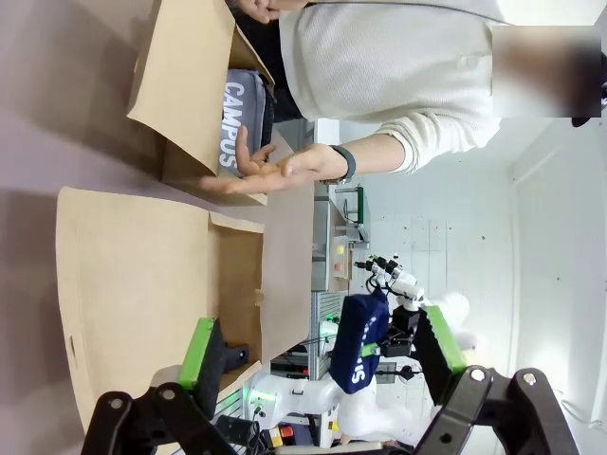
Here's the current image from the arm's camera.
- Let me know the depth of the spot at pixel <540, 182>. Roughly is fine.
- 110 in
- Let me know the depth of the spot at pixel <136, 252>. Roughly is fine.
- 11 in
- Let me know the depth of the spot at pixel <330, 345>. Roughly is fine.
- 83 in
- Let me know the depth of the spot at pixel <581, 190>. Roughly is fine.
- 83 in
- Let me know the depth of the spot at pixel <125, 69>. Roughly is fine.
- 14 in
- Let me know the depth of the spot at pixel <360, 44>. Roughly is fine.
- 26 in
